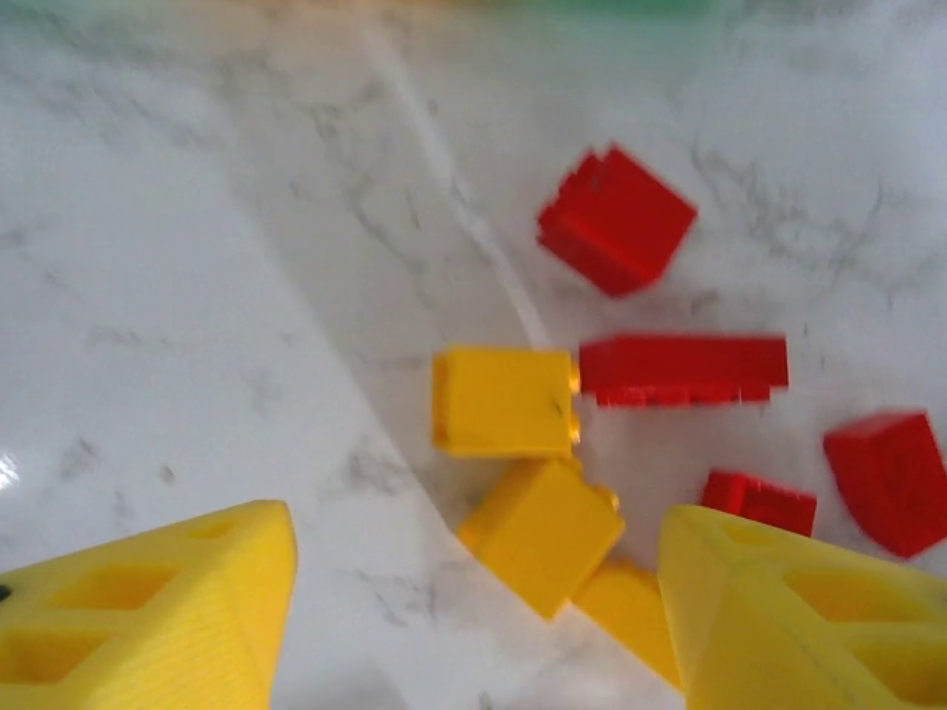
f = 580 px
For the yellow brick seen at (619, 595) to be kept by the crop, which half of the frame should be trimmed off, left or right? Answer: left
From the camera's view, which way, left or right, would the gripper need to slide to meet the yellow brick seen at (619, 595)? Answer: right
